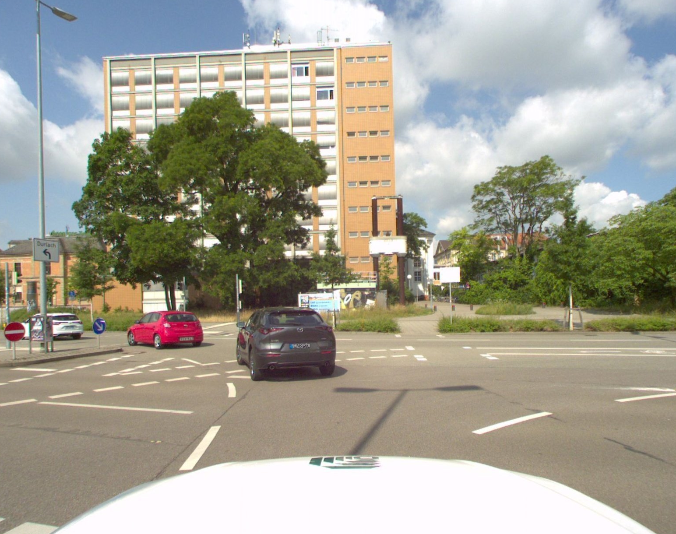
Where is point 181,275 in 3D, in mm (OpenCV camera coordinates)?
(-12468, 688, 33817)

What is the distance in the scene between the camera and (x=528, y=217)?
50.2 m

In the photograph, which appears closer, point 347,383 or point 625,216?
point 347,383

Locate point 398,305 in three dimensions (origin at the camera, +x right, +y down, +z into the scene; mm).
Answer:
(5088, 3265, 35850)

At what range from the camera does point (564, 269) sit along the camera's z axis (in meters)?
20.0

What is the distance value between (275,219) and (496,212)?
29906 mm

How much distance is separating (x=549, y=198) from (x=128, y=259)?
48.0m

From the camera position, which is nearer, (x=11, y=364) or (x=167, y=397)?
(x=167, y=397)

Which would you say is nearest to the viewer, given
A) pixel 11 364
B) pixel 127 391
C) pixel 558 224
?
pixel 127 391

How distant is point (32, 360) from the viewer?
488 inches

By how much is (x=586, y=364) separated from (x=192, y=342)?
42.7 ft

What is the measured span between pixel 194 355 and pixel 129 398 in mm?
6736

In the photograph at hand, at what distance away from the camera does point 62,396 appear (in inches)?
297

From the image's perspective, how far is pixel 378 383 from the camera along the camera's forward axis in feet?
26.4

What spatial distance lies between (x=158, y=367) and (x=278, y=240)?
26.0m

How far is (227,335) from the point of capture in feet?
76.8

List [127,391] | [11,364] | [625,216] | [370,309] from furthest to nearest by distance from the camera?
[370,309], [625,216], [11,364], [127,391]

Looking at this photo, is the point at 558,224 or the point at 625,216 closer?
the point at 558,224

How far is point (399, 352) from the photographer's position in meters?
13.4

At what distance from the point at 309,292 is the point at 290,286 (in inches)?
175

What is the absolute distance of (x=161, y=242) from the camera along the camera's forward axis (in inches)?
1267

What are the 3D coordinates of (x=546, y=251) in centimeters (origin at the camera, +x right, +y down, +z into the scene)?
(1026, -69, 2102)

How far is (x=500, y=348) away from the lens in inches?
556
